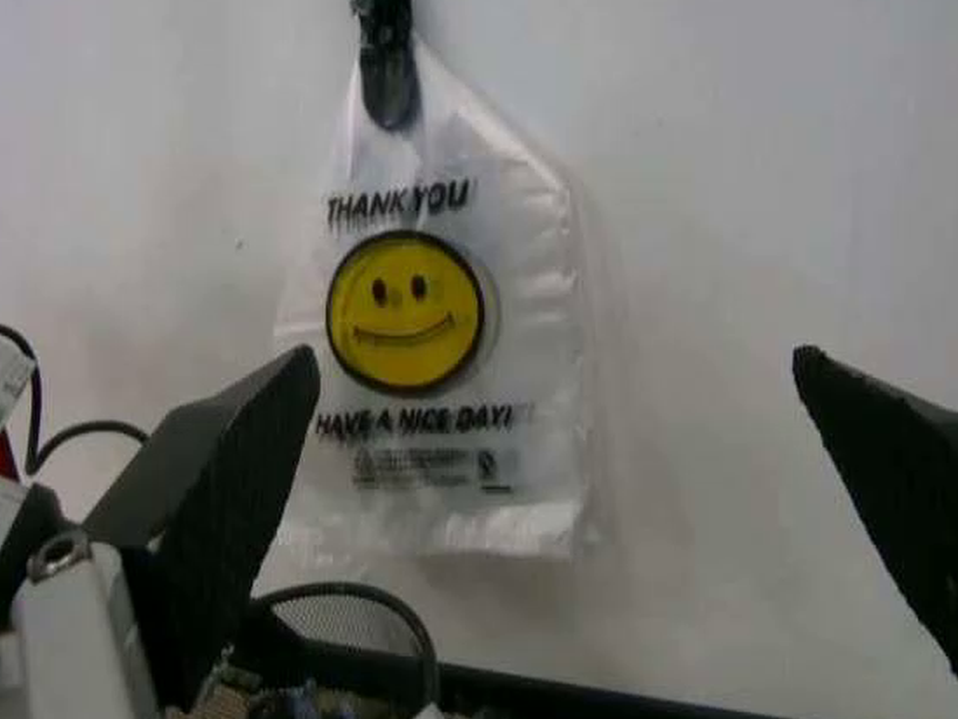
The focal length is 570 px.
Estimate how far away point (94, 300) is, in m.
0.76
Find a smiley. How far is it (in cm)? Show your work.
Location: (404, 302)
Opposite edges: (326, 312), (483, 312)
Size in pixels = 483 - 326 = 157 px
Real size ≈ 15.7 cm
Distance = focal length × real size / size in pixels = 570 × 15.7 / 157 = 57.0 cm
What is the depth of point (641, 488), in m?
0.55
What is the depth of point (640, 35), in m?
0.47
